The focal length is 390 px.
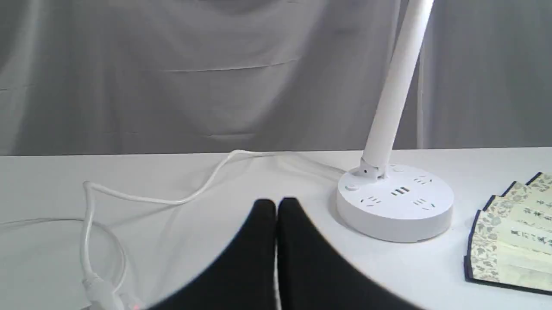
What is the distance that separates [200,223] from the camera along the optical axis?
0.509 metres

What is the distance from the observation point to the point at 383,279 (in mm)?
403

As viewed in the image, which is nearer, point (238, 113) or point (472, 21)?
point (472, 21)

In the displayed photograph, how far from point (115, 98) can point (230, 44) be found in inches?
20.27

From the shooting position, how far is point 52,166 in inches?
27.29

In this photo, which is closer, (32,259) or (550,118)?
(32,259)

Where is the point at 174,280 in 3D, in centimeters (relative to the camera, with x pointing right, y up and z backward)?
(-10.3, -15.8, -41.4)

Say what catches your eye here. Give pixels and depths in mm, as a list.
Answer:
- plug [101, 293]: 318 mm

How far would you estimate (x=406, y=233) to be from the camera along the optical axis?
0.449 m

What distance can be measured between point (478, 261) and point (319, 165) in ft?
0.924

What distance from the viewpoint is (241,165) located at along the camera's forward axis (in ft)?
2.166

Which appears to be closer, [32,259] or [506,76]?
[32,259]

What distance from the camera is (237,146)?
5.096ft

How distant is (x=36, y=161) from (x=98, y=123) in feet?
3.026

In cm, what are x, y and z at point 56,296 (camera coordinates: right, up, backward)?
(-21.9, -16.8, -39.9)

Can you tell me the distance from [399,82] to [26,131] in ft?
5.432

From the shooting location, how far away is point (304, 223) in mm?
98

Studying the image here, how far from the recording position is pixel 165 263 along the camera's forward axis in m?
0.440
